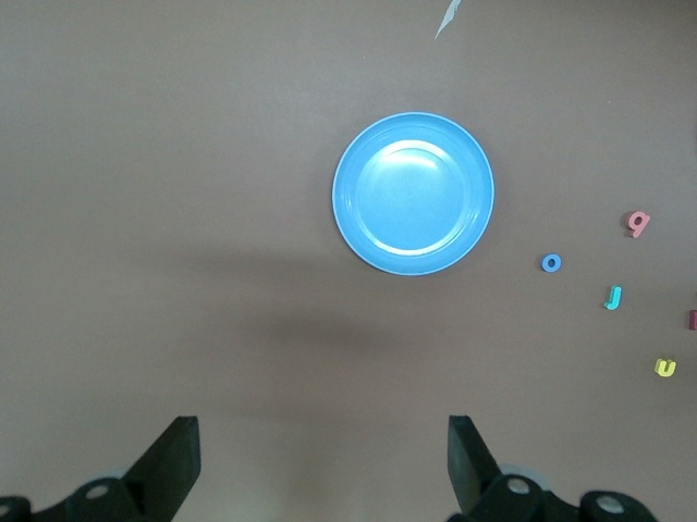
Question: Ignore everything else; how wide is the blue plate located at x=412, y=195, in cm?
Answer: 19.8 cm

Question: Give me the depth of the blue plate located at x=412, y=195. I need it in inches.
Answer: 20.8 in

